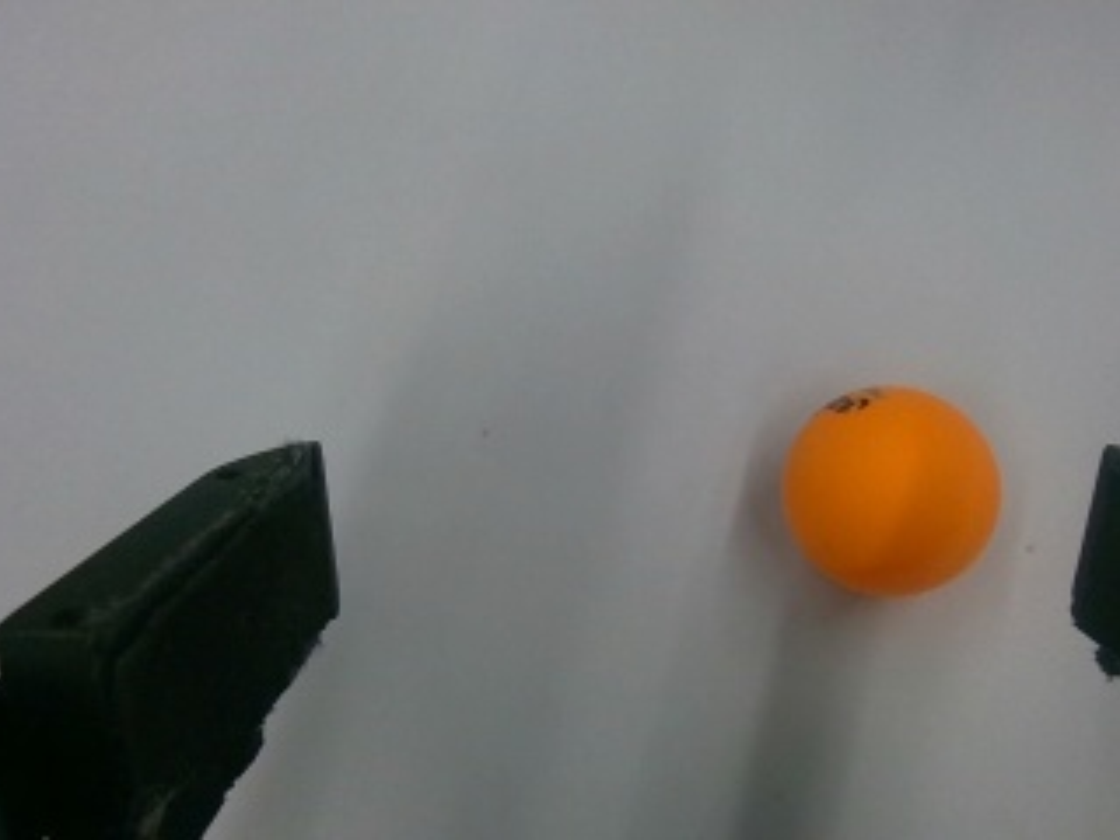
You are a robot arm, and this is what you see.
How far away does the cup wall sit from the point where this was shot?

Not in view.

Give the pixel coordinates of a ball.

column 894, row 488

